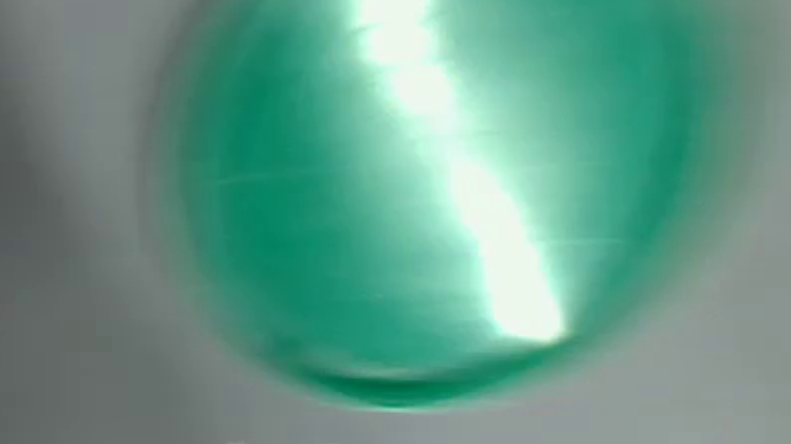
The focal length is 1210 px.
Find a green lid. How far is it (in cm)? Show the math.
Pixel: (453, 118)
Endpoints: (182, 238), (725, 14)
Apparent size = √((725 - 182)² + (238 - 14)²) = 587 px
Actual size ≈ 9.8 cm
Depth = focal length × actual size / apparent size = 1210 × 9.8 / 587 = 20.2 cm
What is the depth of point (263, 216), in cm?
20.3
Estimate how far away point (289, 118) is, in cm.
19.8
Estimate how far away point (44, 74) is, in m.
0.19
